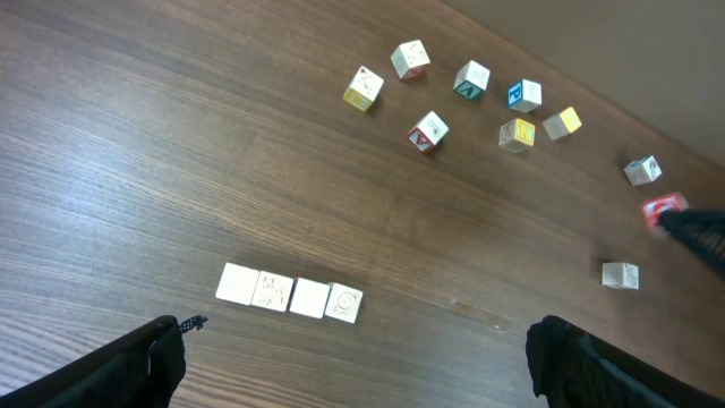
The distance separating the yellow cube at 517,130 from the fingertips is forty-two centimetres.
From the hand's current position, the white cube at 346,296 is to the left.
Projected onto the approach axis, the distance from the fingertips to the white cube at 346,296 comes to twenty centimetres.
